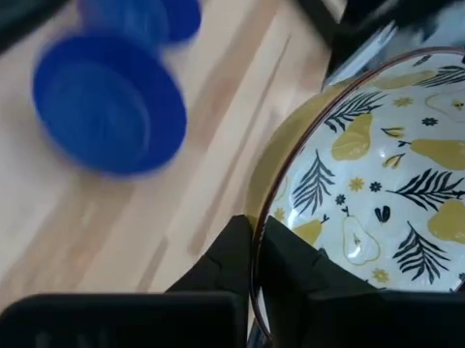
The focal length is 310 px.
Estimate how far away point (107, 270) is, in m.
0.254
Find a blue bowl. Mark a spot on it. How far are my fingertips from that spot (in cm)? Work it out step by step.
Where the fingertips would meet: pixel (255, 231), depth ~ 11.0 cm
Blue bowl: pixel (110, 107), depth ~ 28.2 cm
Ahead = object depth - fingertip depth = 28.2 - 11.0 = 17.2 cm
Right of the fingertips ~ -11.4 cm
Down from the fingertips ~ -8.1 cm
Straight-line distance = sqrt(ahead**2 + right**2 + down**2) = sqrt(17.2**2 + (-11.4)**2 + (-8.1)**2) = 22.2 cm
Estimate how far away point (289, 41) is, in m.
0.515
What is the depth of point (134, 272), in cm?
26.9
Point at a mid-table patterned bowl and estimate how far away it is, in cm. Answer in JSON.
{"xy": [382, 178], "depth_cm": 15.5}
